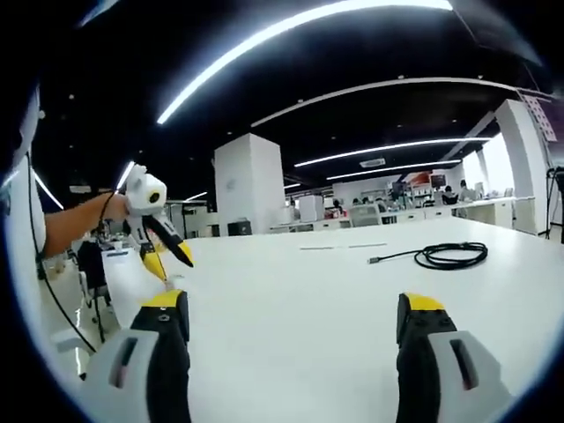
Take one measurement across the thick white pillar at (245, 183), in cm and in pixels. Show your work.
Actual span ≈ 155.2 cm
Edge pixels: (215, 186), (283, 181)
Apparent span = sqrt((283 - 215)^2 + (186 - 181)^2) = 68 px
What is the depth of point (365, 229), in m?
1.003
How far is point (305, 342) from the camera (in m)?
0.147
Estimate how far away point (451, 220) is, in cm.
72.6
